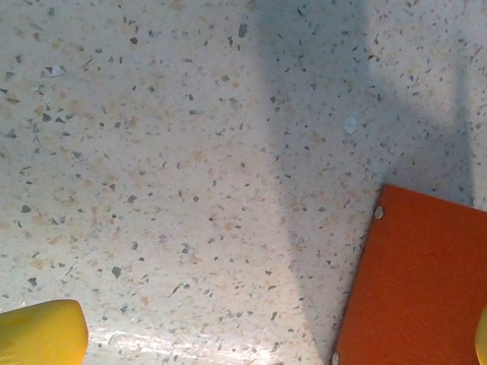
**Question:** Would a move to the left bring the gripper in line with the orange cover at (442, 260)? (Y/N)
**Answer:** N

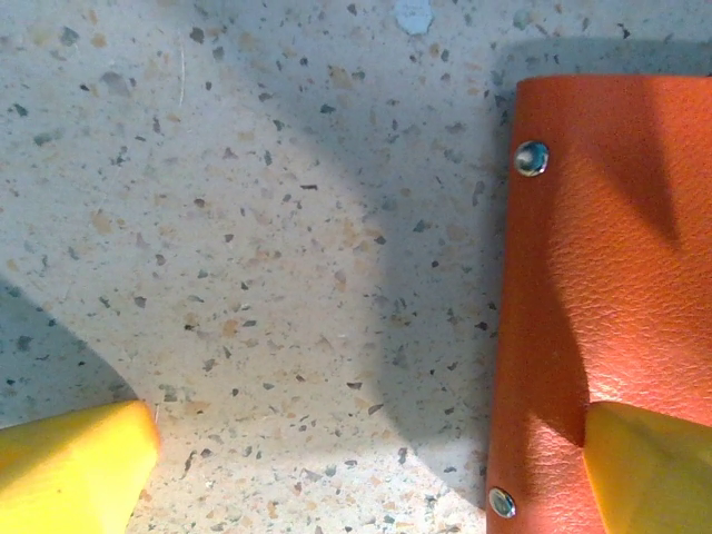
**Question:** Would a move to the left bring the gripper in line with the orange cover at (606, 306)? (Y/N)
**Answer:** N

